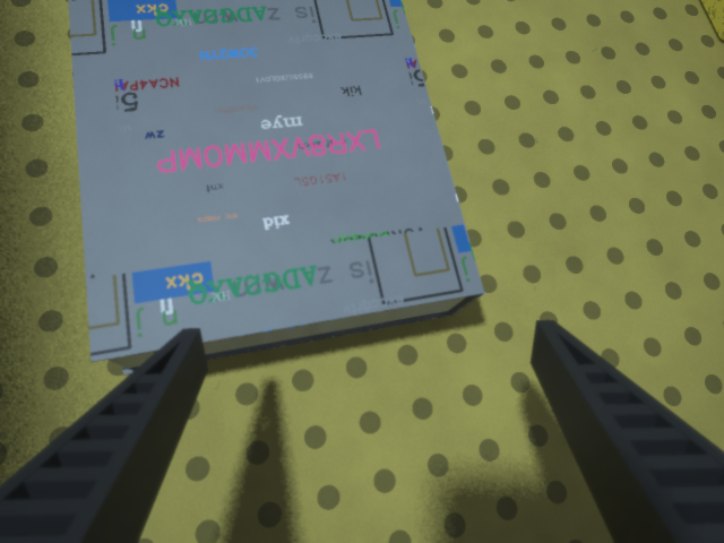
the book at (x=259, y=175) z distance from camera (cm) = 18.3
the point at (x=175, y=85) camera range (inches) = 7.5
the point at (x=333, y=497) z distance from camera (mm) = 188
